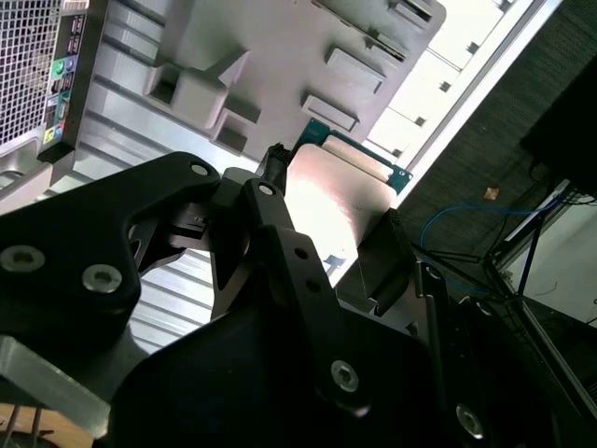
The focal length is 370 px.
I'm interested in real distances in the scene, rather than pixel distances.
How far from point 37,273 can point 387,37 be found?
0.340 meters

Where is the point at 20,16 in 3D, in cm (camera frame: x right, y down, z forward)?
(-18.5, -13.7, 24.5)

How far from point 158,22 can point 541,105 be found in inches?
48.75

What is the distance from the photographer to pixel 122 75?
0.352 m

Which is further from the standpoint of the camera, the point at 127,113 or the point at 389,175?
the point at 127,113

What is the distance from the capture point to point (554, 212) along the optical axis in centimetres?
119.4

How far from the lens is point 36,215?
0.231ft

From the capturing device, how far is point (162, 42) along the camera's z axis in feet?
1.102

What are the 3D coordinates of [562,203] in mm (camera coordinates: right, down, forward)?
(851, -56, 1170)

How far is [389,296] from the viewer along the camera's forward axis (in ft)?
0.428

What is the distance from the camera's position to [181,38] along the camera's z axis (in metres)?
0.334

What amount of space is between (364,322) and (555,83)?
137.2 centimetres

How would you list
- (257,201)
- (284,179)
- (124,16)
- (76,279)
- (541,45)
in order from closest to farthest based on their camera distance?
(76,279) < (257,201) < (284,179) < (124,16) < (541,45)

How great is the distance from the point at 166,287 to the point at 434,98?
16.12 inches

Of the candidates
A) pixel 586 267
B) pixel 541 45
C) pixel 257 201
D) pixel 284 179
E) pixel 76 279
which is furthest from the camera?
pixel 586 267

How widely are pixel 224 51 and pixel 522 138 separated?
120.2 cm

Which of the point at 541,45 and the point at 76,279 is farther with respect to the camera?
the point at 541,45

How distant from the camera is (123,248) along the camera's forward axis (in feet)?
0.238

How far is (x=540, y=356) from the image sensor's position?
105.6 cm

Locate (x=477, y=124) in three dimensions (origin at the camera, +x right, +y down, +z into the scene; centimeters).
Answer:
(58.7, -31.6, 119.9)

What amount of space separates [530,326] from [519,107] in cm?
68.2

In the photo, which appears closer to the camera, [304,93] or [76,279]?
[76,279]

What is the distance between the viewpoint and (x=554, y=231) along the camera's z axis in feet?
4.046
